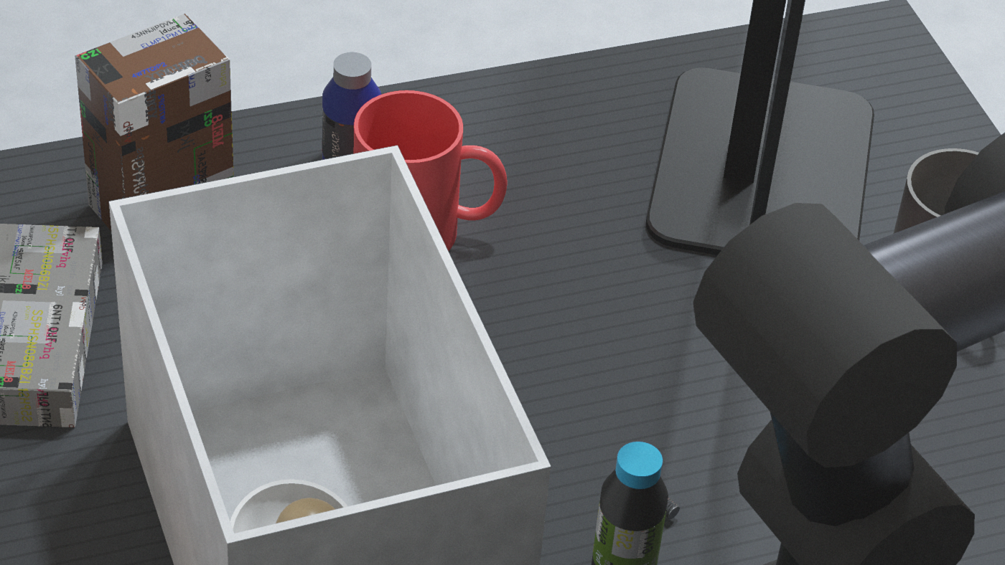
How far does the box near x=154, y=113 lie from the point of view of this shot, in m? about 1.75 meters
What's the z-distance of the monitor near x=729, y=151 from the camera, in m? about 1.90 meters
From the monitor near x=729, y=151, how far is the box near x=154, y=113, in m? about 0.47 meters
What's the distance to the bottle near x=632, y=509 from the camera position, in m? about 1.56 meters
